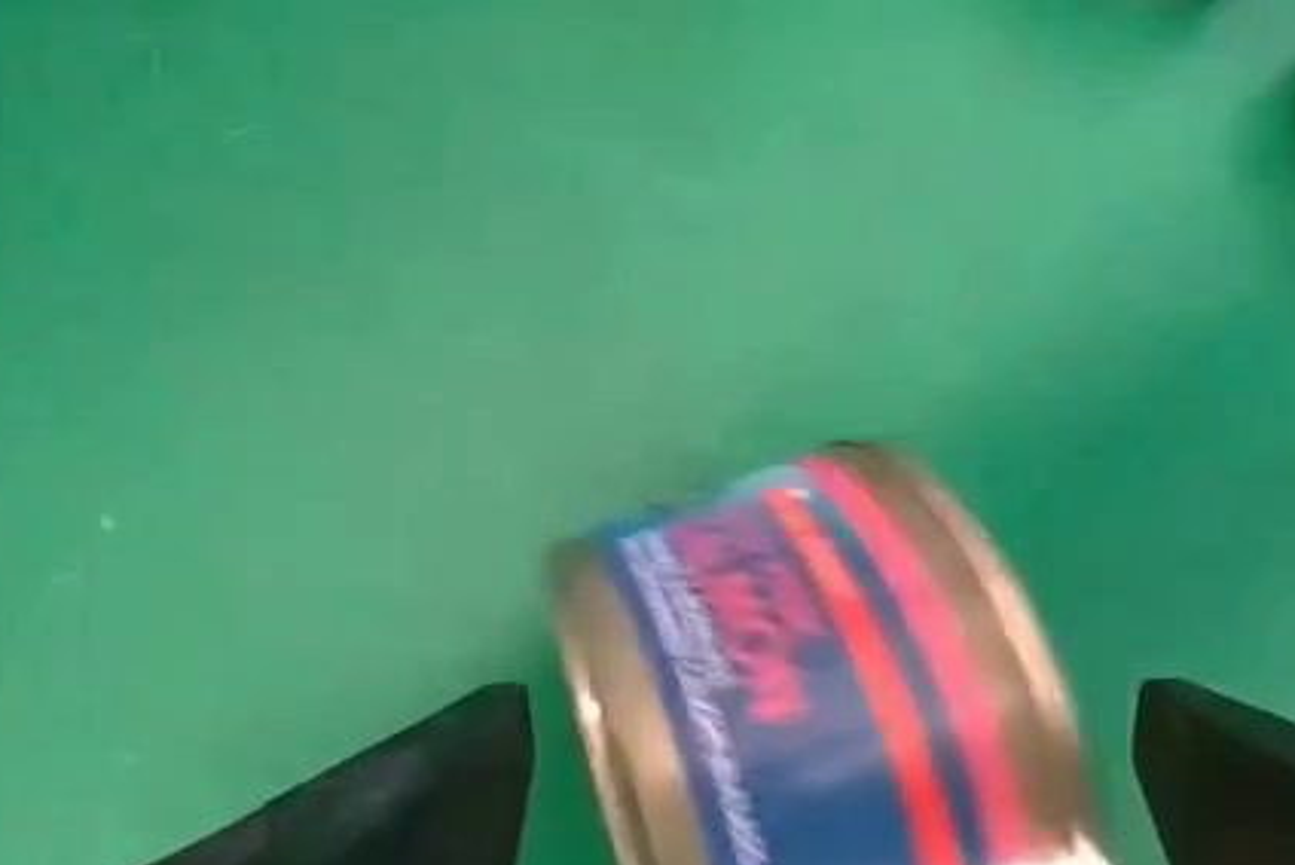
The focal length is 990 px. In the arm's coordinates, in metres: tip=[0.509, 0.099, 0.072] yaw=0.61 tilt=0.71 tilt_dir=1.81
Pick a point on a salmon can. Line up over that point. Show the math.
Salmon can: at (829, 719)
Going straight down, the gripper lands at: (851, 717)
Offset right in the image ≈ -0.008 m
Offset up in the image ≈ -0.002 m
Image right, in the arm's axes = (cos(yaw), sin(yaw)) = (cos(0.61), sin(0.61)) = (0.820, 0.573)
Image up, in the arm's axes = (-sin(yaw), cos(yaw)) = (-0.573, 0.820)
Move = offset right * image right + offset up * image up = -0.008 * (0.820, 0.573) + (-0.002) * (-0.573, 0.820) = (-0.005, -0.006) m
Target = tip + move = (0.509, 0.099) + (-0.005, -0.006) = (0.504, 0.093) m
Length of the move = sqrt((-0.005)^2 + (-0.006)^2) = 0.008 m
Lined up before the move (within 0.02 m)? 0.008 < 0.02, so yes
